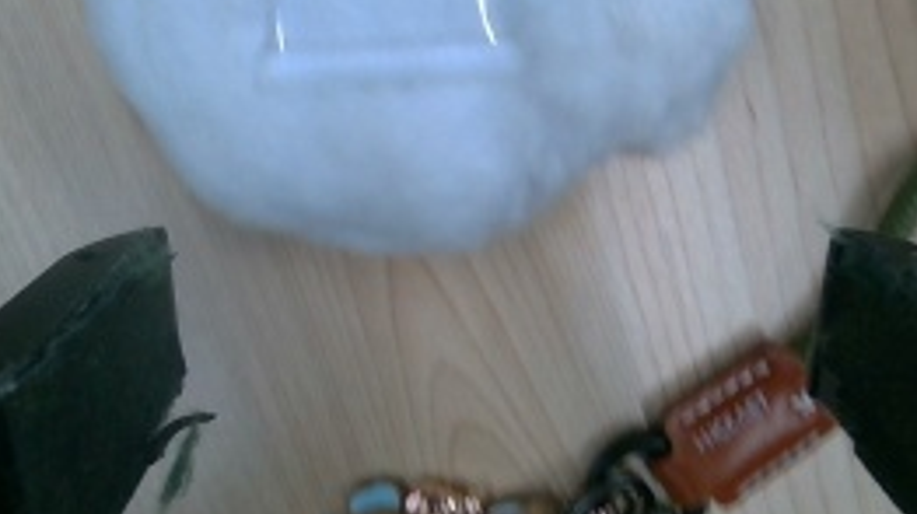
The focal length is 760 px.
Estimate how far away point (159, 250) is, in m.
0.090
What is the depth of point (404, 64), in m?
0.143
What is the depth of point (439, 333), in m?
0.170
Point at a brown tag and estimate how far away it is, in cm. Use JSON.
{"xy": [747, 424], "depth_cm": 16.2}
